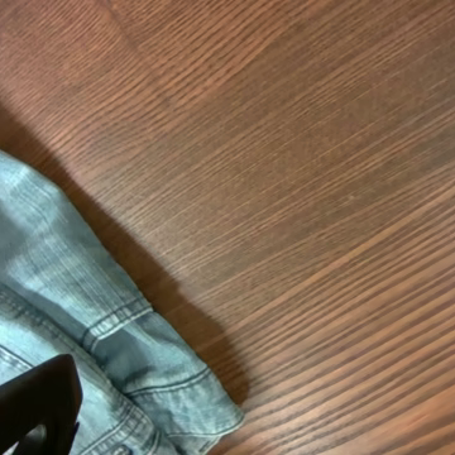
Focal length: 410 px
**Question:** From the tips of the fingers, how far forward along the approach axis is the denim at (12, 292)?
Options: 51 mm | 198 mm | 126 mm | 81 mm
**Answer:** 126 mm

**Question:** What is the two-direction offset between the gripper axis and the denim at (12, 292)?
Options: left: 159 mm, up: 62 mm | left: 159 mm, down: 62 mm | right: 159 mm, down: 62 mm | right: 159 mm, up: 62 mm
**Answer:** left: 159 mm, down: 62 mm

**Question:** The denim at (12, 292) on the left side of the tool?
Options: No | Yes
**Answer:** Yes

